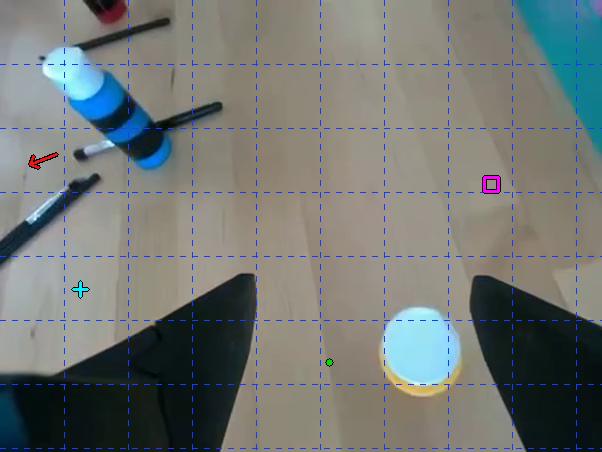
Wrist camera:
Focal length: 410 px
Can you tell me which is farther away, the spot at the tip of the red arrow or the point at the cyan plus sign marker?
Probably the spot at the tip of the red arrow.
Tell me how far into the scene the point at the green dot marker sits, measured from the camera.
24.1 cm or so.
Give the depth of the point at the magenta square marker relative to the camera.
Roughly 25.8 cm from the viewpoint.
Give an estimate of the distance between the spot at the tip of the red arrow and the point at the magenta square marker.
Estimated: 38.2 cm.
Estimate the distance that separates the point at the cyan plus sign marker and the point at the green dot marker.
Just about 19.1 cm.
